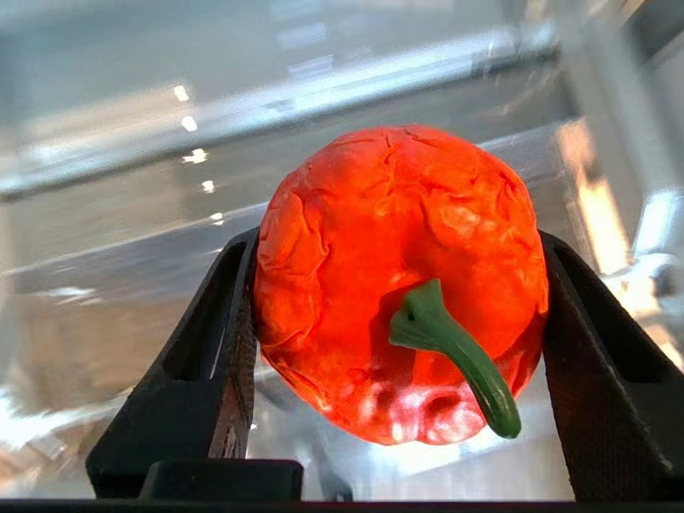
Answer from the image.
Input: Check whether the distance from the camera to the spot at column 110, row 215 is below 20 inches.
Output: Yes
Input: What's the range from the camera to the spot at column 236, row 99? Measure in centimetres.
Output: ~35 centimetres
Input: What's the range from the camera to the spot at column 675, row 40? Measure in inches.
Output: ~10 inches
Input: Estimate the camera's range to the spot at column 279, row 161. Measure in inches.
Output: ~15 inches
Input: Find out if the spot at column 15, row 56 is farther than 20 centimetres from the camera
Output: Yes
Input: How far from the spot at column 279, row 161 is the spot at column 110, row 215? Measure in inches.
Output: ~6 inches
